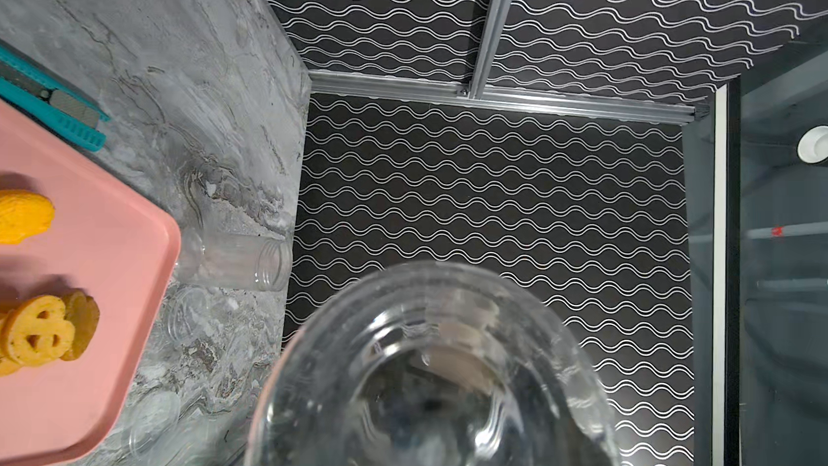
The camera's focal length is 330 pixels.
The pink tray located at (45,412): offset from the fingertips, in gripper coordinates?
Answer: Left by 32.0 cm / down by 15.4 cm / forward by 12.1 cm.
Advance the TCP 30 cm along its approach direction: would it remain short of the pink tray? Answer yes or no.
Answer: No.
